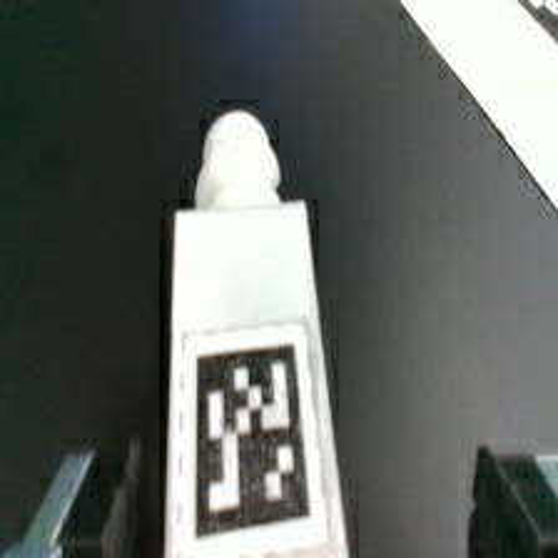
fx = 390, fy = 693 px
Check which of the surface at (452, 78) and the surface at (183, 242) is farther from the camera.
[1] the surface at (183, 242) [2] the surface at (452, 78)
[2] the surface at (452, 78)
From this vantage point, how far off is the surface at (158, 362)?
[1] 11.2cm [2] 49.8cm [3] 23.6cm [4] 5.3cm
[1] 11.2cm
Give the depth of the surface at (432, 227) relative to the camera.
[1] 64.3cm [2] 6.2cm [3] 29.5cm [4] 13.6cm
[4] 13.6cm
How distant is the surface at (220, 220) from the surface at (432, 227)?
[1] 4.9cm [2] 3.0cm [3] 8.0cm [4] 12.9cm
[3] 8.0cm
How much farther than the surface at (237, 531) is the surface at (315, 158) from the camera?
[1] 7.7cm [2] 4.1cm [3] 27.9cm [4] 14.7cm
[1] 7.7cm
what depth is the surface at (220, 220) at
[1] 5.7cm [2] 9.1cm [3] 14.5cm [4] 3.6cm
[2] 9.1cm
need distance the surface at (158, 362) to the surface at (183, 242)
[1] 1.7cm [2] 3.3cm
[2] 3.3cm
